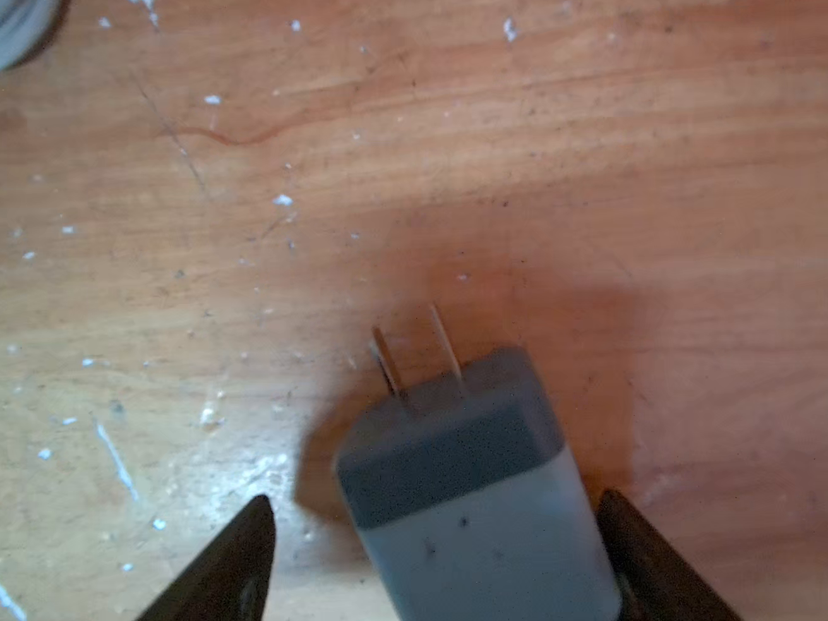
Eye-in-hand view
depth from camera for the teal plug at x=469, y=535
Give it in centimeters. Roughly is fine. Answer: approx. 7 cm
